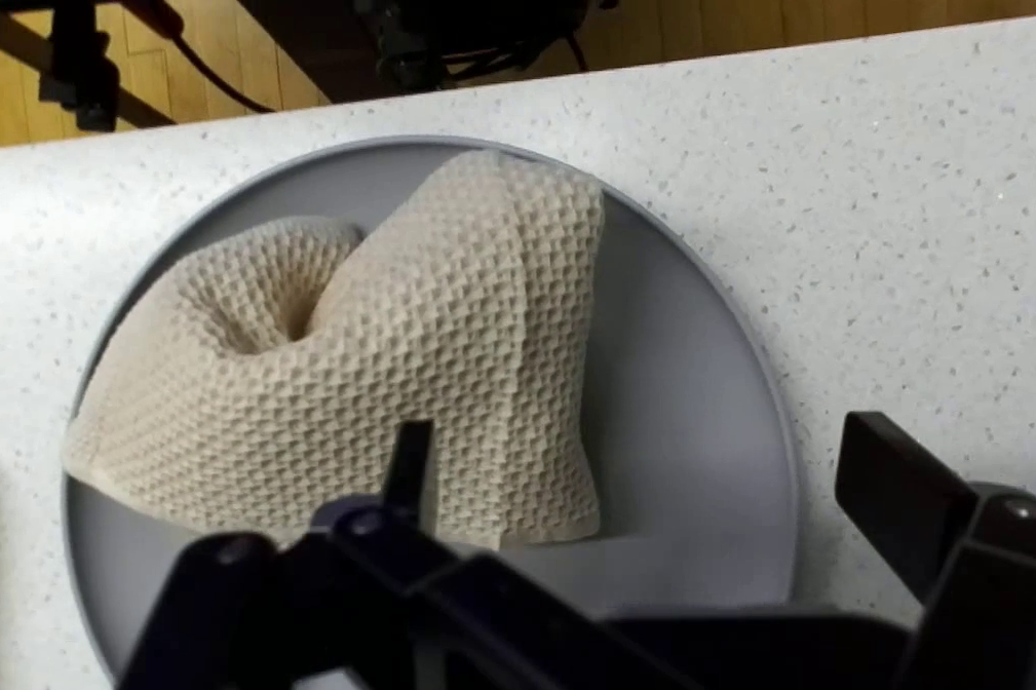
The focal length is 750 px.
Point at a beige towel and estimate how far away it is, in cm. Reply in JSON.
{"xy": [374, 324], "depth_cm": 21.9}
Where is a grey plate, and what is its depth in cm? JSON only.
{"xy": [684, 427], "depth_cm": 27.6}
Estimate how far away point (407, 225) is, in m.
0.240
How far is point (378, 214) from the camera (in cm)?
29.0
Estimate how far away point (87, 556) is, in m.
0.285
